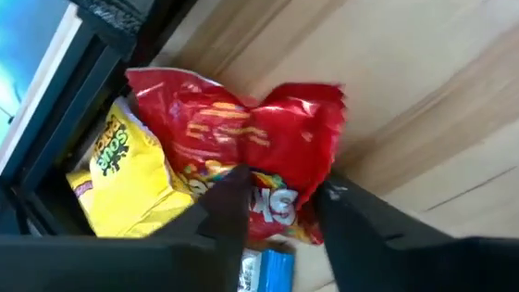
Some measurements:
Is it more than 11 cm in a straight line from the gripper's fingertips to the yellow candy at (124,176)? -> no
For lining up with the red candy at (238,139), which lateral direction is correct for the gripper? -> left
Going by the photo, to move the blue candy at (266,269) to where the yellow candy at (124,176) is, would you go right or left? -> left
